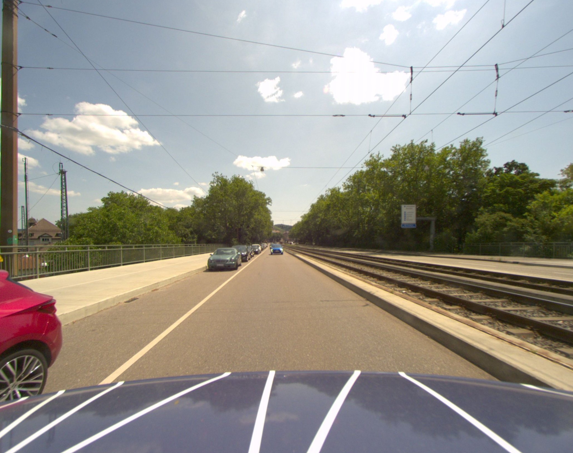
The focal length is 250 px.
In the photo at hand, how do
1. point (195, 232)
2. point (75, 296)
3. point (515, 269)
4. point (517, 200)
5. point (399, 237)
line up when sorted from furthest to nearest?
point (195, 232) > point (399, 237) > point (517, 200) > point (515, 269) > point (75, 296)

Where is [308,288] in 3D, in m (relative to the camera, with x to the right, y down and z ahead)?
(0.74, 2.22, 8.83)

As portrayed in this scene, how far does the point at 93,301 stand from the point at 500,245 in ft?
100

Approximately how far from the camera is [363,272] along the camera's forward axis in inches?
478

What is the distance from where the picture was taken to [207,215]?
49239 millimetres

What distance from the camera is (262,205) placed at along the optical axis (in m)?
49.8

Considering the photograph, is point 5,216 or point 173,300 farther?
point 5,216

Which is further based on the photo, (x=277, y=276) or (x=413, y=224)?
(x=413, y=224)

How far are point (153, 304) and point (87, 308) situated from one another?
1674mm

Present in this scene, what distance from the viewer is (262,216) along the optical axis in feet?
184

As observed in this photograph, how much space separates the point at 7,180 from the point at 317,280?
1196 centimetres

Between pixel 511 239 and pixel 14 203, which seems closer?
pixel 14 203

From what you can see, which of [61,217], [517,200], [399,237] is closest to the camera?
[517,200]

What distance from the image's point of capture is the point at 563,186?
98.2 feet

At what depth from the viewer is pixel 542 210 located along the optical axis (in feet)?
81.8

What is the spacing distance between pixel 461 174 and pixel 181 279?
125ft

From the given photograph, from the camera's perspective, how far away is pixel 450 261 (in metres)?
20.4

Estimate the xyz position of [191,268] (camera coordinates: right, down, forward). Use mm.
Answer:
(-5674, 2509, 14476)

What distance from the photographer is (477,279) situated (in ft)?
28.8

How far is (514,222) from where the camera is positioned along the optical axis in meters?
24.8

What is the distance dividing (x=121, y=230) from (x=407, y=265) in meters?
22.6

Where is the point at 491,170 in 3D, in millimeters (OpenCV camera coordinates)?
(27160, -7258, 35932)

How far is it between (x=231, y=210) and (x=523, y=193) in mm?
42352
